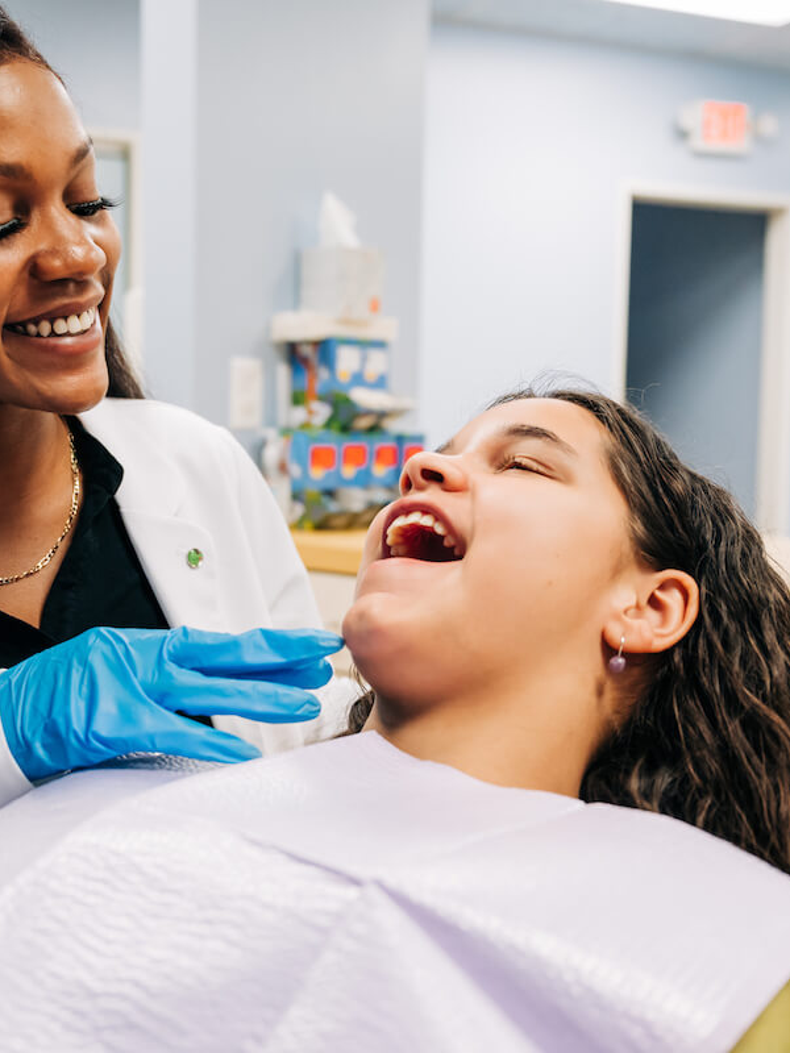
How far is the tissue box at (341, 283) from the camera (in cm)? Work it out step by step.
Opposite edges: (300, 283), (382, 283)
Physical size ~ 18.0 cm
Size in the image = 382 - 300 = 82 px
Focal length ~ 1150 px
Distance = focal length * physical size / size in the image = 1150 * 18.0 / 82 = 252.4 cm
